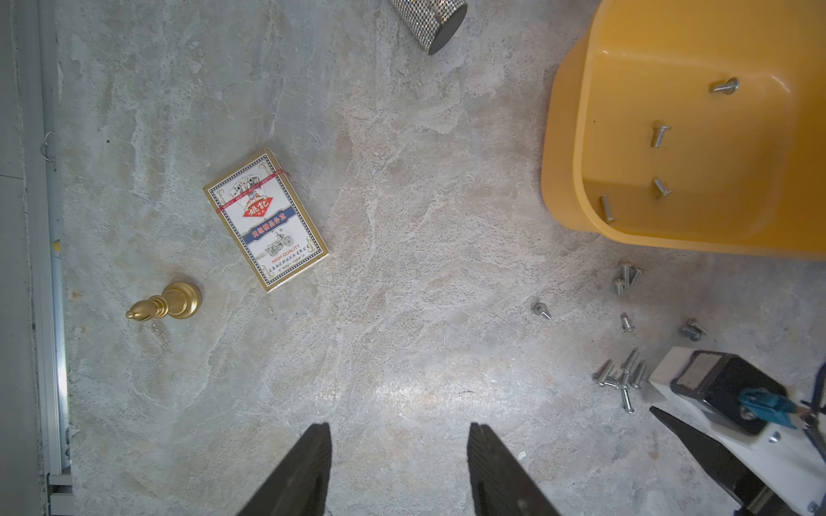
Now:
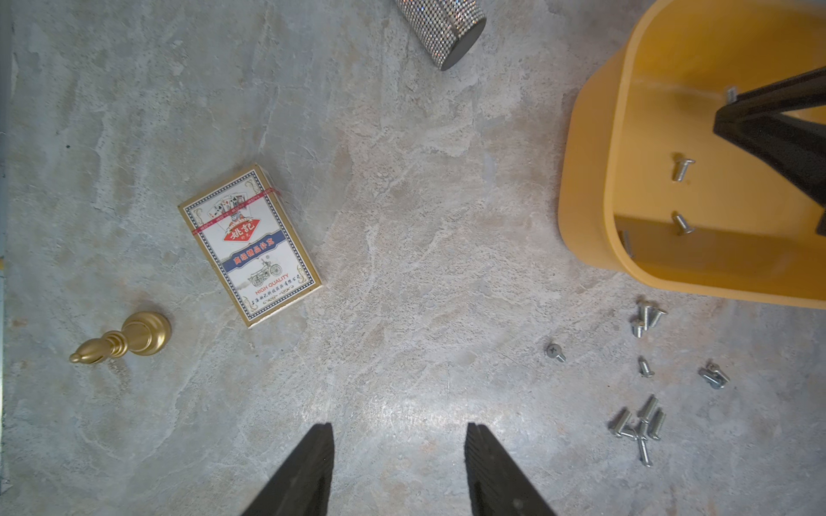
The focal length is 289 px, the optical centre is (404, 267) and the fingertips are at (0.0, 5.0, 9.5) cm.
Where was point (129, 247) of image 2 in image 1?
[163, 227]
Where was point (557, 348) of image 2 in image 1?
[543, 307]
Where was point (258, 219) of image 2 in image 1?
[271, 197]
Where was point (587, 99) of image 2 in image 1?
[563, 73]
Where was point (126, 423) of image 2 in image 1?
[168, 378]
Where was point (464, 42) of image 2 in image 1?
[447, 28]
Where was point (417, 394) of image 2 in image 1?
[417, 350]
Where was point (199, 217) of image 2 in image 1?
[221, 197]
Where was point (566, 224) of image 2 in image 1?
[547, 192]
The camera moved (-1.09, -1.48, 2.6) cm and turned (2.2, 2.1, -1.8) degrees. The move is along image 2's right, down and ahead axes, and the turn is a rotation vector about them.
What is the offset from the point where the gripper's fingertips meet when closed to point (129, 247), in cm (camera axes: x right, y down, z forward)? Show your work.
Same point in image 1: (163, 227)
Lens distortion: small, but non-square pixels can throw off triangulation
Estimated depth ≈ 20.0 cm
Right of the camera = (x − centre x) × depth / focal length = (129 − 404) × 20.0 / 289 = -19.0 cm
Down from the camera = (y − centre y) × depth / focal length = (247 − 267) × 20.0 / 289 = -1.4 cm
From the fingertips = (right, down, depth) − fingertips = (-19.0, -1.4, 20.0) − (0.0, 5.0, 9.5) = (-19.0, -6.4, 10.5) cm
Would the fingertips close on that exact spot? no
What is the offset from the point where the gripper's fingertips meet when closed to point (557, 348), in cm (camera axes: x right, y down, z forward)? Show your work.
Same point in image 1: (543, 307)
Lens distortion: small
With the camera's turn undone = (543, 307) rotated by (-2.2, -2.1, 1.8) degrees = (530, 322)
Parallax in x = 530 − 557 = -27 px
Pixels from centre = 530 − 404 = 126 px
Depth = (focal length × move right − pixels from centre × move ahead) / parallax = (289 × (-1.09) − 126 × 2.6) / (-27) = (-315.01 − 327.6) / (-27) = -642.61 / (-27) = 23.8 cm
Right of the camera ≈ 12.6 cm
Down from the camera ≈ 6.3 cm
From the fingertips = (right, down, depth) − fingertips = (12.6, 6.3, 23.8) − (0.0, 5.0, 9.5) = (12.6, 1.3, 14.3) cm
Would the fingertips close on that exact spot? no
